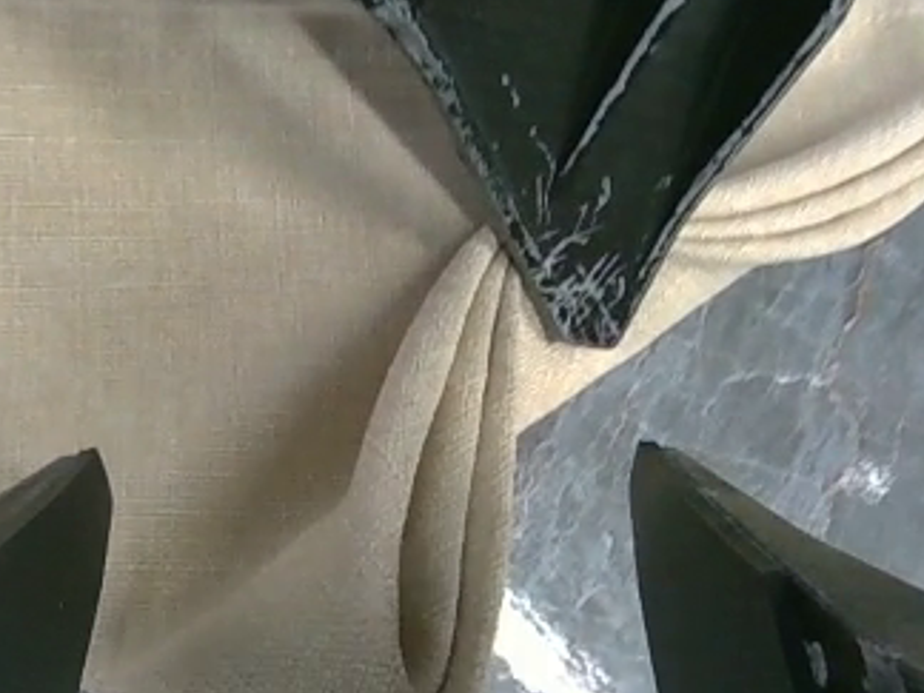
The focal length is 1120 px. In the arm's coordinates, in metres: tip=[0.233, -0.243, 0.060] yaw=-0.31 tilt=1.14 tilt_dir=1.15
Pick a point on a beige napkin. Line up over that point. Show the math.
Beige napkin: at (7, 166)
Going straight down, the gripper lands at: (317, 506)
Offset right in the image ≈ -0.054 m
Offset up in the image ≈ 0.058 m
Image right, in the arm's axes = (cos(yaw), sin(yaw)) = (cos(-0.31), sin(-0.31)) = (0.952, -0.305)
Image up, in the arm's axes = (-sin(yaw), cos(yaw)) = (0.305, 0.952)
Move = offset right × image right + offset up × image up = -0.054 × (0.952, -0.305) + 0.058 × (0.305, 0.952) = (-0.034, 0.072) m
Target = tip + move = (0.233, -0.243) + (-0.034, 0.072) = (0.199, -0.171) m
Length of the move = √((-0.034)² + 0.072²) = 0.080 m
Lined up before the move (within 0.02 m)? 0.080 ≥ 0.02, so no
